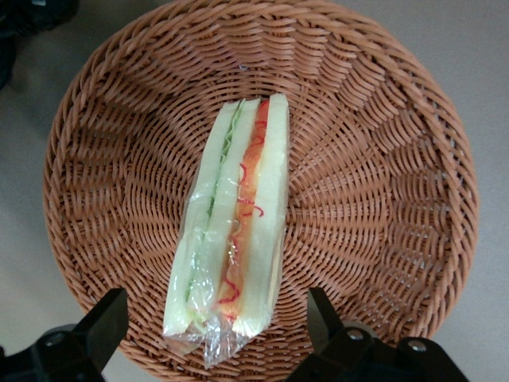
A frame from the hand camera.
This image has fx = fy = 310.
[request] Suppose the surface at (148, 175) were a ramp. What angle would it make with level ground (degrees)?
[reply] around 6 degrees
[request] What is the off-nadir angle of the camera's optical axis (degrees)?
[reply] around 16 degrees
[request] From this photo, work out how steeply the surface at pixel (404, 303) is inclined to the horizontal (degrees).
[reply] around 62 degrees
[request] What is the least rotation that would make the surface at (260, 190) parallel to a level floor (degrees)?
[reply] around 42 degrees
